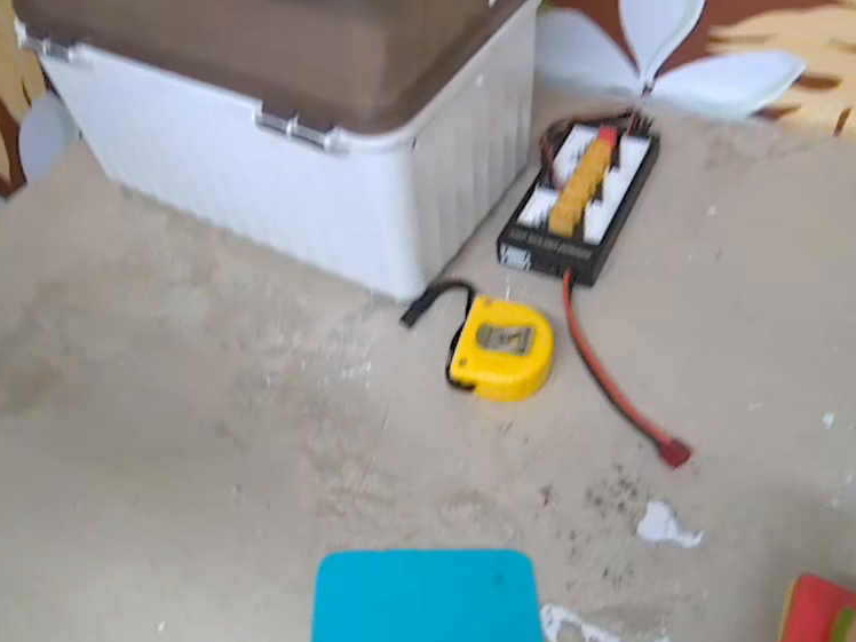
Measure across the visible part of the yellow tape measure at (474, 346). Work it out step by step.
Actual size ≈ 5.8 cm
Edge pixels: (458, 388), (494, 299)
Apparent size = √((494 - 458)² + (388 - 299)²) = 96 px
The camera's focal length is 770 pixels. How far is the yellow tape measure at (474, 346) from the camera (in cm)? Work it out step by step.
Distance from the camera = focal length × actual size / apparent size = 770 × 5.8 / 96 = 46.5 cm
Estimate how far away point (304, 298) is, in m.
0.524
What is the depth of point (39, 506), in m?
0.450
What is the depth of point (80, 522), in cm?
43.8
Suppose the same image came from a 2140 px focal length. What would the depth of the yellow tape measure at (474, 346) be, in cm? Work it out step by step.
Distance from the camera = focal length × actual size / apparent size = 2140 × 5.8 / 96 = 129.3 cm
